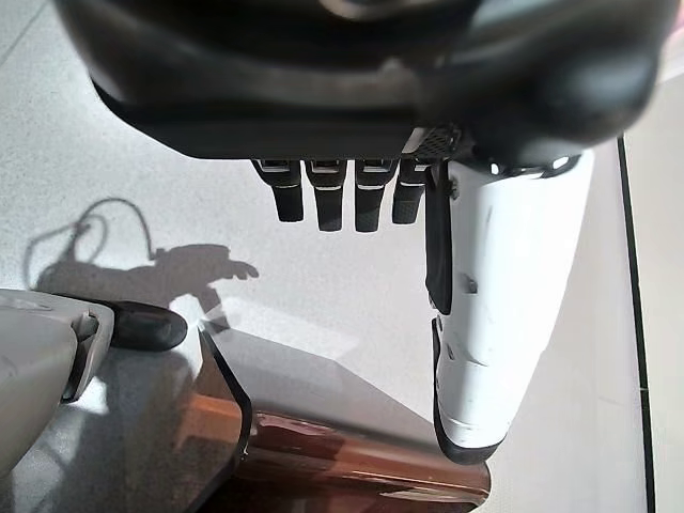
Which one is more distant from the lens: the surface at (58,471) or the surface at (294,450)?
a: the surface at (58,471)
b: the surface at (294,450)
a

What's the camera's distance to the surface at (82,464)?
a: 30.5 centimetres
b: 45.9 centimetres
b

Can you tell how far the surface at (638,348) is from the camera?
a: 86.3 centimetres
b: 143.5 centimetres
b

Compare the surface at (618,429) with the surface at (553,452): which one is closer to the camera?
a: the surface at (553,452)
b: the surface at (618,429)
a

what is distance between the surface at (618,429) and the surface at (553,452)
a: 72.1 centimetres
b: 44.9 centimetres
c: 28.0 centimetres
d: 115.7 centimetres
b

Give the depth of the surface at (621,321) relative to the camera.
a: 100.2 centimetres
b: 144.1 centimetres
b

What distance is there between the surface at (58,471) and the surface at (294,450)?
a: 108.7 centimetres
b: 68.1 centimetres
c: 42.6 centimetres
c

